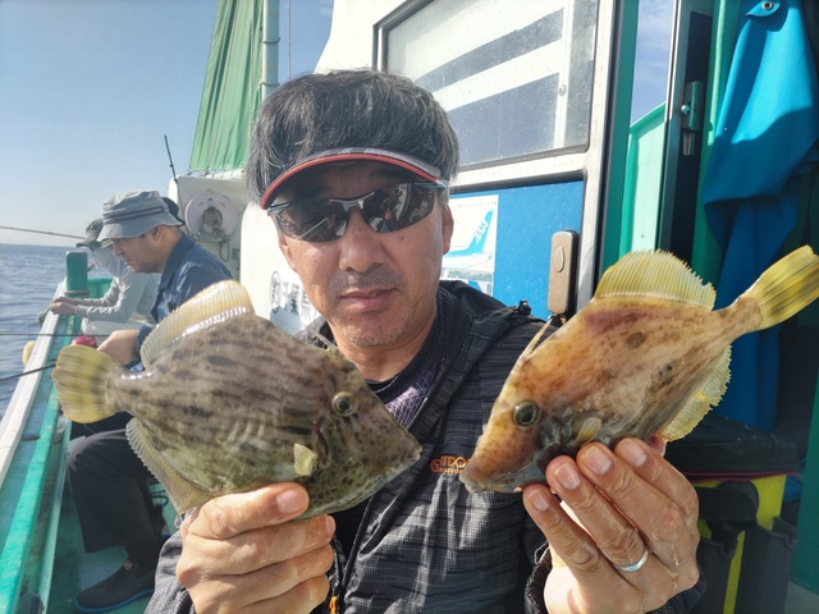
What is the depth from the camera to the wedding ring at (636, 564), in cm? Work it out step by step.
Edges: (615, 569), (649, 552)
Physical size parallel to the image plane ≈ 2.1 cm
Size in the image = √((649 − 615)² + (569 − 552)²) = 38 px
Focal length ≈ 610 px
Distance = focal length × physical size / size in the image = 610 × 2.1 / 38 = 33.7 cm
